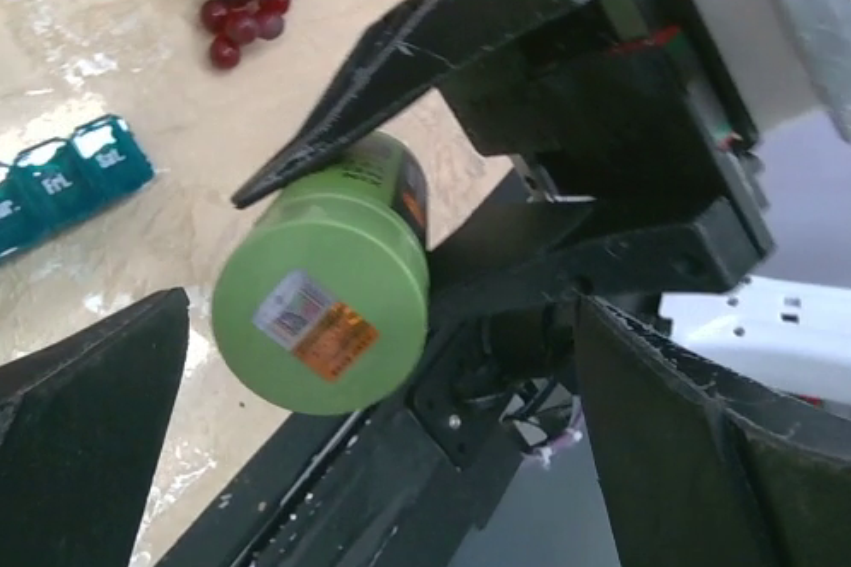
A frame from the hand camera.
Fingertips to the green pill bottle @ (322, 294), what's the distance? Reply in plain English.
The straight-line distance between the gripper tips and the green pill bottle @ (322, 294) is 1.3 cm.
